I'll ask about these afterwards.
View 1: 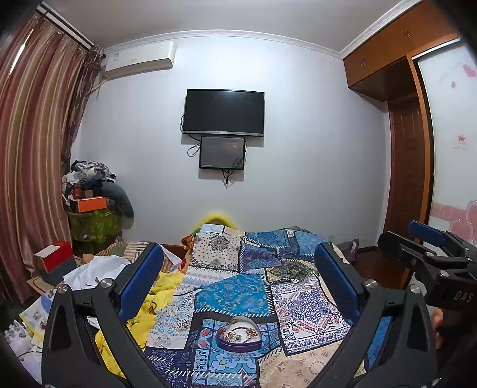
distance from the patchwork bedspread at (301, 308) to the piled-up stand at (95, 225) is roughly 1566 millimeters
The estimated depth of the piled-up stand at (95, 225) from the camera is 1165 millimeters.
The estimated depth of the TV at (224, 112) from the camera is 1537 millimeters.
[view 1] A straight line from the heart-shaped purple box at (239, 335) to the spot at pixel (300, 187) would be 1594 millimeters long.
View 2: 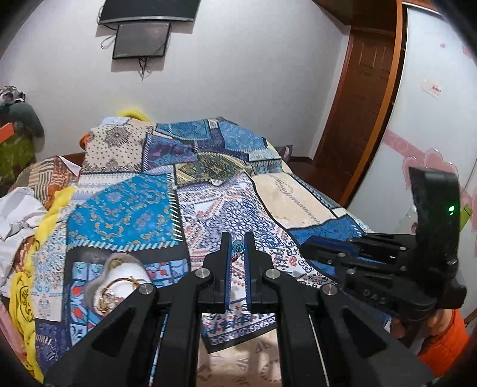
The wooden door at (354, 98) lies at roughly 1523 millimeters from the camera.
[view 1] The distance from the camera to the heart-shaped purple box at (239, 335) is 311 millimeters.
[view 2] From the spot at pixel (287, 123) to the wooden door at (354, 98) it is 851 millimeters.
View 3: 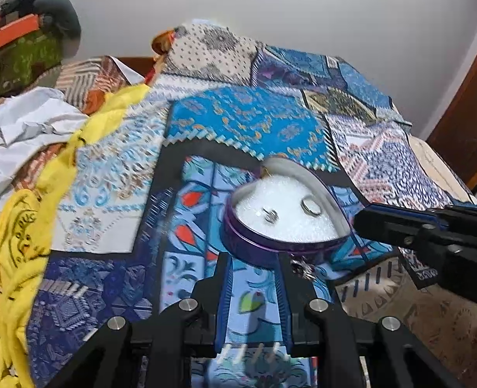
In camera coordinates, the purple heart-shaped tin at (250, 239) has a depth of 165 millimeters.
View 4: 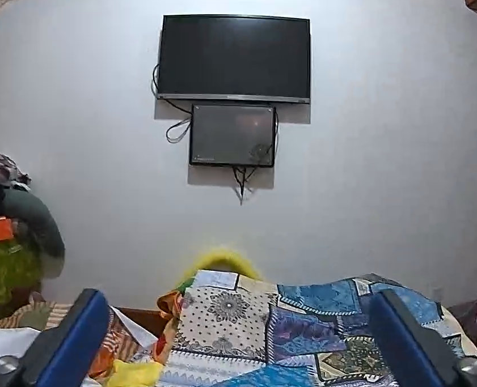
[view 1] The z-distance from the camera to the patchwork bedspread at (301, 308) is 380 millimeters.
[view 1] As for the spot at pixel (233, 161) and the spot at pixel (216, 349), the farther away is the spot at pixel (233, 161).
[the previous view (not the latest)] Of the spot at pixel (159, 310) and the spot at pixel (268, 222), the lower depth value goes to the spot at pixel (159, 310).
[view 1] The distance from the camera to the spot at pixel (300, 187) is 1743 millimeters.
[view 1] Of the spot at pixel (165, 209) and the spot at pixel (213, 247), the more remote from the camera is the spot at pixel (165, 209).
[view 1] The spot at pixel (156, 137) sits 1586 millimeters from the camera.
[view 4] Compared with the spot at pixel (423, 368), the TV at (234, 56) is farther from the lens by 1496 millimeters.
